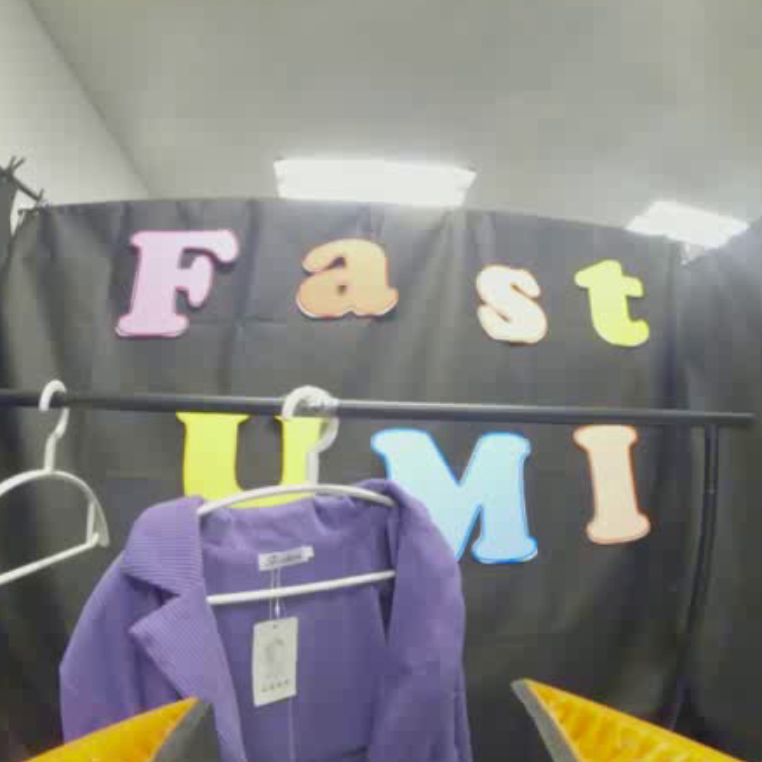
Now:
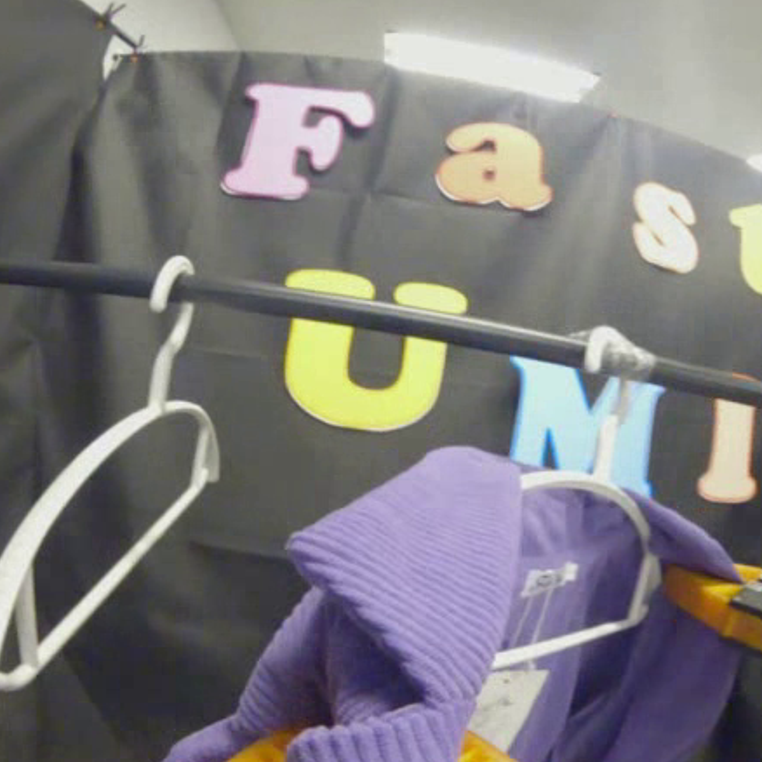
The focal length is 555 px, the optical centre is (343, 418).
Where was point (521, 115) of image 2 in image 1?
[367, 227]
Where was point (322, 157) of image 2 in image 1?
[197, 294]
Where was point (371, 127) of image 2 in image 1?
[237, 261]
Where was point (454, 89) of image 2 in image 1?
[310, 212]
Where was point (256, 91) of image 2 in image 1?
[138, 238]
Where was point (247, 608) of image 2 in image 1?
hidden
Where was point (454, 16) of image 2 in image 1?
[325, 140]
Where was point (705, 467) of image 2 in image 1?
[591, 513]
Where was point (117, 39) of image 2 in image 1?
[21, 193]
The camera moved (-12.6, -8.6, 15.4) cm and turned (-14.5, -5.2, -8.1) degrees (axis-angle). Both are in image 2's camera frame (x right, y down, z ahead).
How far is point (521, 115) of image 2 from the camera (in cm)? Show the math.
In image 1: (367, 227)
Lens distortion: too large to triangulate
Estimated depth ≈ 98.2 cm
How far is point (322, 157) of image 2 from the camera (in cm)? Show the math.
In image 1: (197, 294)
Lens distortion: too large to triangulate
Estimated depth ≈ 102.0 cm
